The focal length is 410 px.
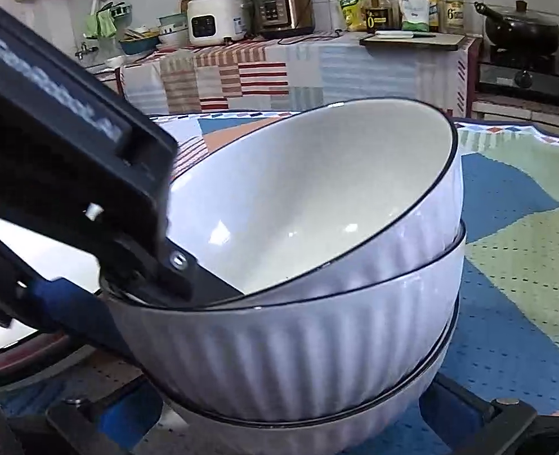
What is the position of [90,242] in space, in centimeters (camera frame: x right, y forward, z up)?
(-4.2, 8.7, -0.2)

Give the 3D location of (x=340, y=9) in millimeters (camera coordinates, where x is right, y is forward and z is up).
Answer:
(226, 1474, 853)

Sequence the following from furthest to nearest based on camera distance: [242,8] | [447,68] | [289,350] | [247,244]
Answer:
[242,8] > [447,68] > [247,244] > [289,350]

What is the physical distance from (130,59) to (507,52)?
1.505m

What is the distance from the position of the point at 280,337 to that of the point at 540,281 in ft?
0.637

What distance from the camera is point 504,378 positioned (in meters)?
0.156

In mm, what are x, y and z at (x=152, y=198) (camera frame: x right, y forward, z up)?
(-25, 80, 6)

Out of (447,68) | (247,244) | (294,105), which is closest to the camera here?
(247,244)

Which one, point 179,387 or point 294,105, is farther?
point 294,105

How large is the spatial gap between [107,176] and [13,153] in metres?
0.020

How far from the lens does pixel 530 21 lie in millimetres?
1007

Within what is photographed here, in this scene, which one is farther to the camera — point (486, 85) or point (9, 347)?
point (486, 85)

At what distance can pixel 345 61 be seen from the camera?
1168 millimetres

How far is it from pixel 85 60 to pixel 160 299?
261.3cm

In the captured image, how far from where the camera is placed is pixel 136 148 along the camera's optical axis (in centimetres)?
8.3

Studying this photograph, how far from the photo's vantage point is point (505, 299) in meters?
0.201

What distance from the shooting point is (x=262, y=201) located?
0.157m

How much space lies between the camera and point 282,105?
1345 millimetres

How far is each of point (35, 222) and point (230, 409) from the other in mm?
65

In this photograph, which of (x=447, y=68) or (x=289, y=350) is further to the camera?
(x=447, y=68)

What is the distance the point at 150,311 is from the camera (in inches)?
3.47

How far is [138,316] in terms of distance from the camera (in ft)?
0.299

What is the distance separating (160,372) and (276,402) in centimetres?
3.2
